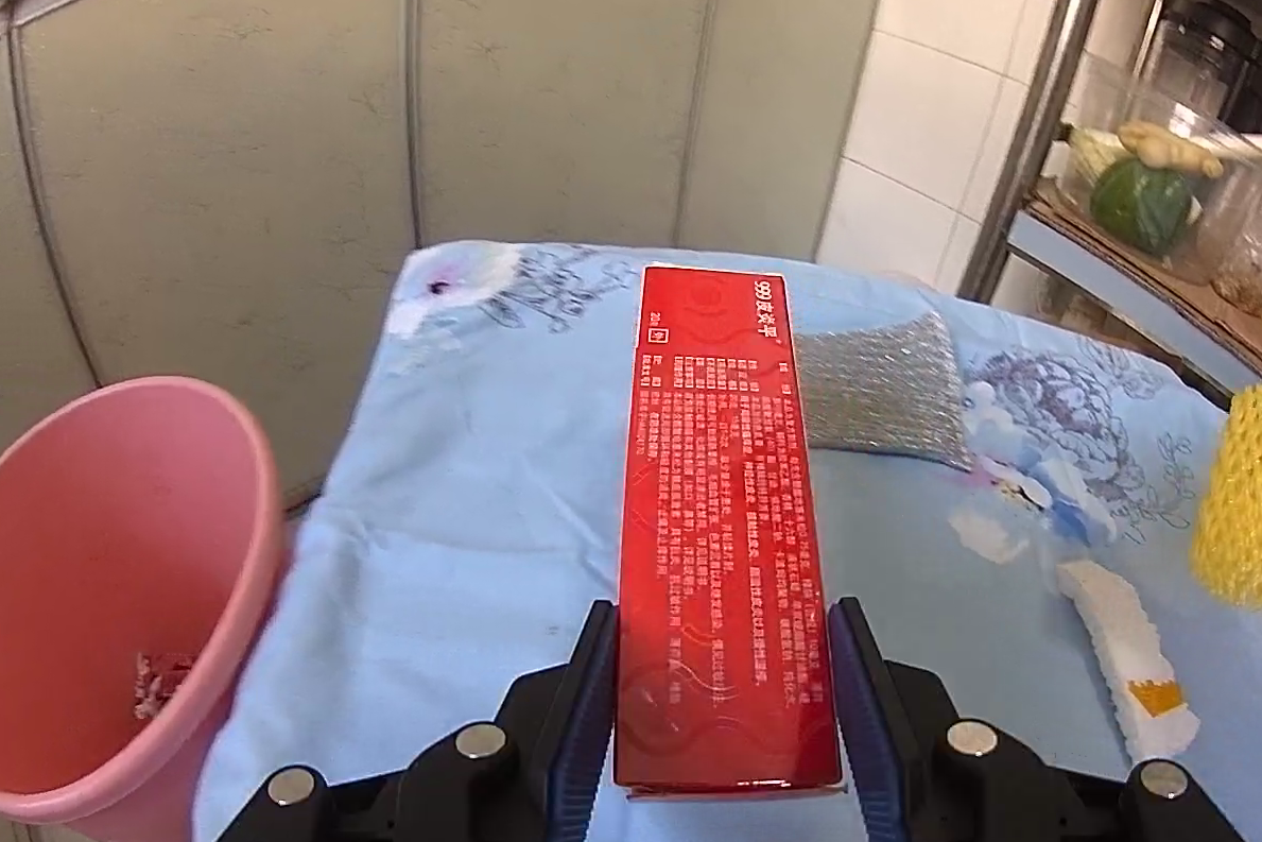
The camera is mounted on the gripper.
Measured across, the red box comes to 3.9 cm.
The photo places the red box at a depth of 11.1 cm.
